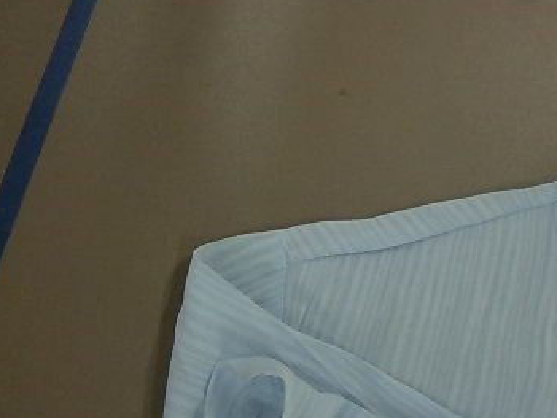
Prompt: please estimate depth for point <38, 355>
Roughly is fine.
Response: 0.30 m

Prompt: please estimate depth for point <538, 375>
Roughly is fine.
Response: 0.32 m

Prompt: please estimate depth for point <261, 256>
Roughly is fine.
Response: 0.32 m

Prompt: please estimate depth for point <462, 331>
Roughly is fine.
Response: 0.32 m

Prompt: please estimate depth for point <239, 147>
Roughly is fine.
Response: 0.33 m

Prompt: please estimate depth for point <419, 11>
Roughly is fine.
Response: 0.36 m

